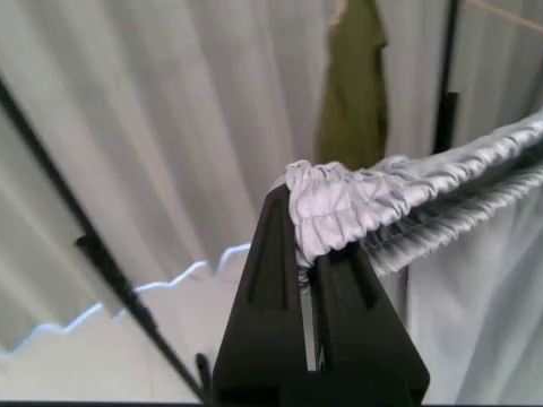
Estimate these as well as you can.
Question: How far away does the spot at [224, 72] sit from the point where this was shot? (in cm) Just the number.
Answer: 112.1

Question: Say how far the spot at [140, 183] is from the spot at [216, 262]. (in cm) Just the number.
Answer: 45.1

Question: Quick check: how far is the spot at [105, 114] from the spot at [98, 70]? (in cm) Just the number.
Answer: 12.7

